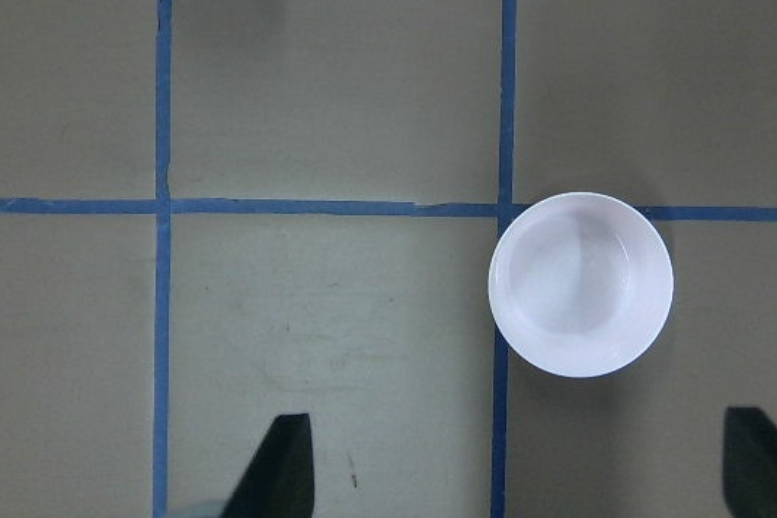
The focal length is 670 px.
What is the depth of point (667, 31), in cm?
47.0
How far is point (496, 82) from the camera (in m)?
0.470
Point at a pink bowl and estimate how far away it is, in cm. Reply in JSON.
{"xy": [579, 284], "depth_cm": 47.0}
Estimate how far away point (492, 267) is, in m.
0.429
